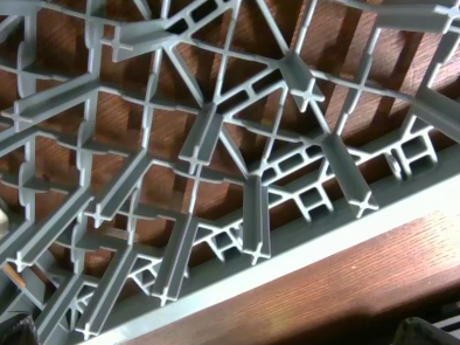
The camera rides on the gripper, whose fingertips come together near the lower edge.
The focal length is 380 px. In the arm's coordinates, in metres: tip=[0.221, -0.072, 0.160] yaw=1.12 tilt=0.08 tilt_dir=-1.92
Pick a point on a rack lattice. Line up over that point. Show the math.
Rack lattice: pixel (196, 139)
Going straight down, the gripper lands at: (239, 147)
Error right in the picture ≈ -0.018 m
Error up in the picture ≈ 0.023 m
Picture right, in the arm's axes = (cos(yaw), sin(yaw)) = (cos(1.12), sin(1.12)) = (0.436, 0.900)
Picture up, in the arm's axes = (-sin(yaw), cos(yaw)) = (-0.900, 0.436)
Move = error right × picture right + error up × picture up = -0.018 × (0.436, 0.900) + 0.023 × (-0.900, 0.436) = (-0.029, -0.006) m
Target = tip + move = (0.221, -0.072) + (-0.029, -0.006) = (0.192, -0.078) m
Distance to move = √((-0.029)² + (-0.006)²) = 0.030 m
Already lined up (within 0.02 m)? 0.030 ≥ 0.02, so no
